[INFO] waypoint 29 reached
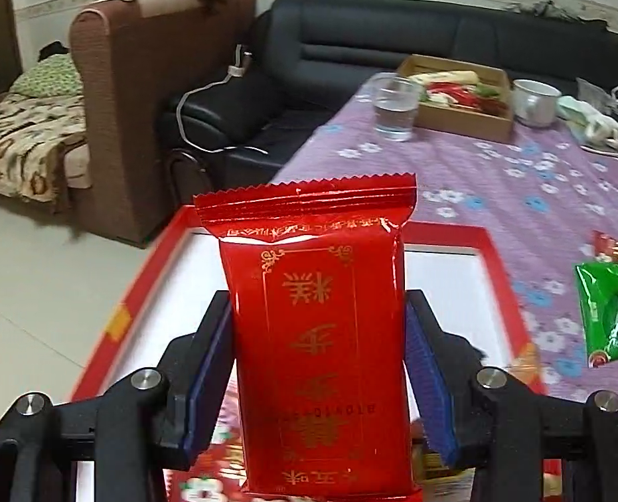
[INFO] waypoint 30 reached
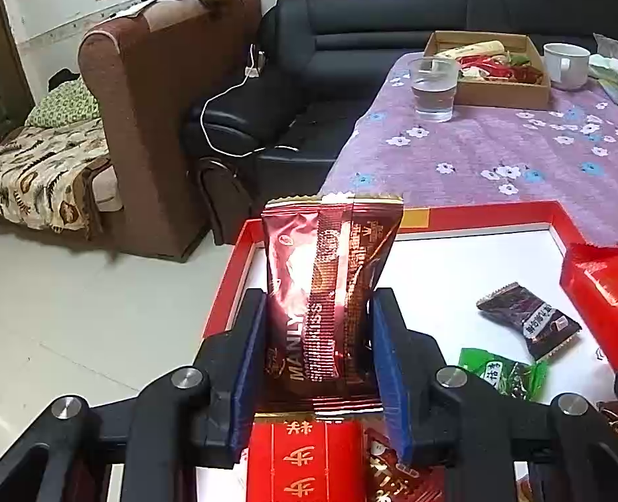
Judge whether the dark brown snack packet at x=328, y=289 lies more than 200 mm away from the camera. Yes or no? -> no
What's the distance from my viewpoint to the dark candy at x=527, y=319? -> approx. 223 mm
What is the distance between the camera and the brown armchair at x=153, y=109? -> approx. 1214 mm
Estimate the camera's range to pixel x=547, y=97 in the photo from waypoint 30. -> approx. 489 mm
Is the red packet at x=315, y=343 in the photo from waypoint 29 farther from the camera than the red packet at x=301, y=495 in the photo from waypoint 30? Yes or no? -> no
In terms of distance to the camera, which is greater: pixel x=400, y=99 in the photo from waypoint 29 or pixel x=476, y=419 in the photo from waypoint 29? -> pixel x=400, y=99 in the photo from waypoint 29
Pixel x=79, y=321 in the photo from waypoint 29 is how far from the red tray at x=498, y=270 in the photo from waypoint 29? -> approx. 1355 mm
